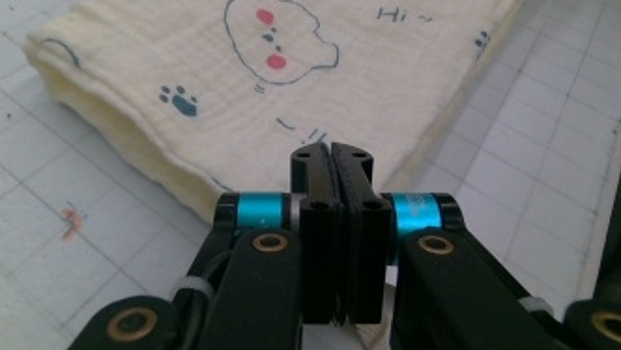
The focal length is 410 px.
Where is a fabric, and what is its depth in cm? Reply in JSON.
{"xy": [300, 40], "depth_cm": 18.2}
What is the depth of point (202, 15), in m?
0.17
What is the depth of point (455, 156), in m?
0.16
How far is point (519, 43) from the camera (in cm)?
20.8
